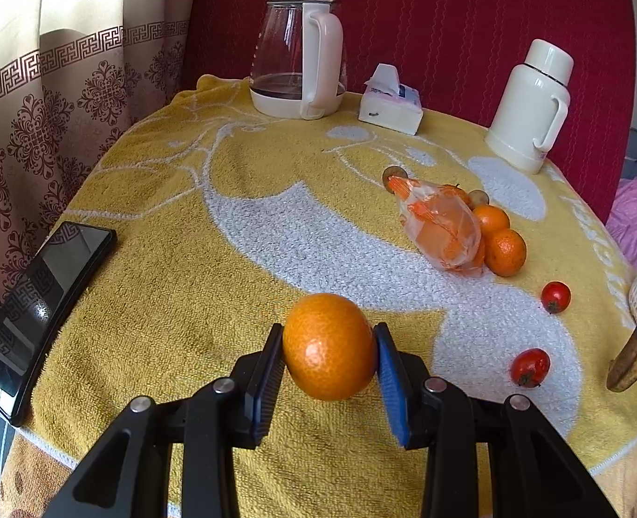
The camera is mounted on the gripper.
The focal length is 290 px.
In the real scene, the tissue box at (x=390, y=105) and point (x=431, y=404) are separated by 39.8 cm, point to point.
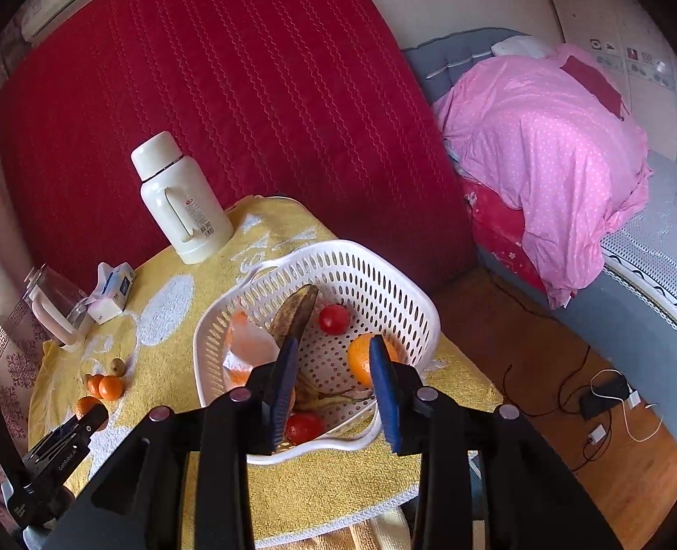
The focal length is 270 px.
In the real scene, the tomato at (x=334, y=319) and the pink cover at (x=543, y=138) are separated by 86.1 cm, point to point.
